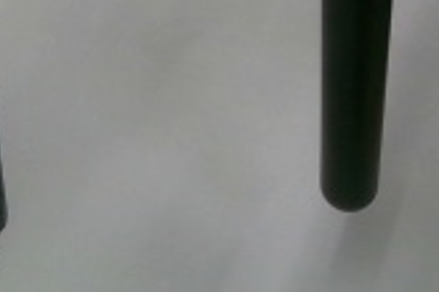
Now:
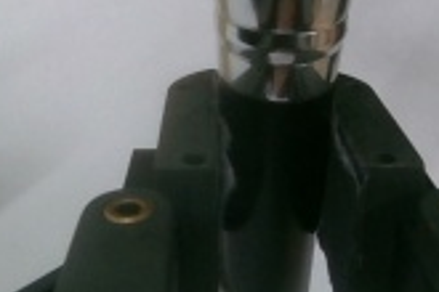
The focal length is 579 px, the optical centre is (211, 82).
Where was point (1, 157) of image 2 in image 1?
out of view
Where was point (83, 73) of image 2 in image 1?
out of view
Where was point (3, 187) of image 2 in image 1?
out of view
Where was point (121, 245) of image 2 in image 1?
on the gripper
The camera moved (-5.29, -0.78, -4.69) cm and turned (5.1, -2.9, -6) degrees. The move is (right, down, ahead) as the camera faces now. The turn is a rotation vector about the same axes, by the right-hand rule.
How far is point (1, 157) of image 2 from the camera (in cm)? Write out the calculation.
In image 1: out of view, so can't triangulate
Depth: about 27.4 cm
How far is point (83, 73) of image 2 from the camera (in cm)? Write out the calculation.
In image 1: out of view, so can't triangulate
Depth: about 33.3 cm
